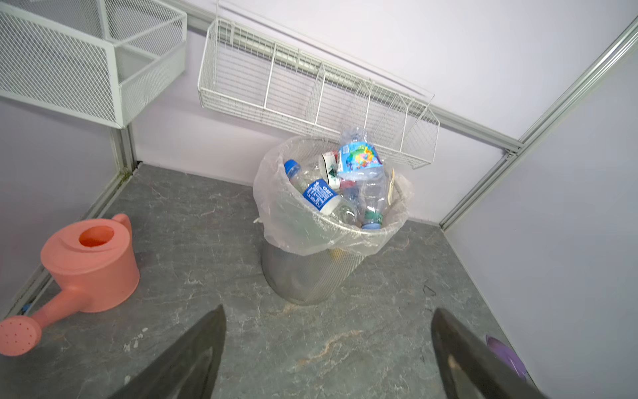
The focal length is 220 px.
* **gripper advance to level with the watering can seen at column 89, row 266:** 18 centimetres.
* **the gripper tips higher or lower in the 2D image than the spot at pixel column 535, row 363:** Higher.
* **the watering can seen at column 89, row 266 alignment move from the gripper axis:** Left: 33 centimetres, down: 14 centimetres.
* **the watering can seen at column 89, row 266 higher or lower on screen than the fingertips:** Higher.
